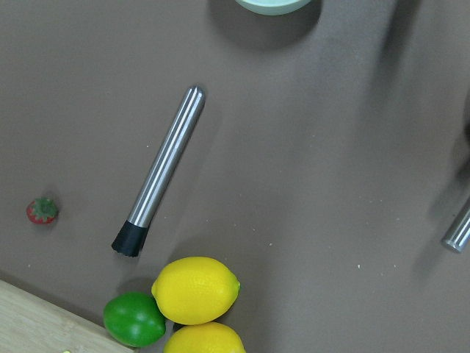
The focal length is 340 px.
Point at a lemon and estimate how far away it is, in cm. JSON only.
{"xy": [194, 288], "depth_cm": 33.3}
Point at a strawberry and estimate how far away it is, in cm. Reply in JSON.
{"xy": [41, 211], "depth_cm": 39.7}
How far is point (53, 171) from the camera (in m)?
0.424
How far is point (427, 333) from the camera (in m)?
0.353
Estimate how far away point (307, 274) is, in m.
0.374
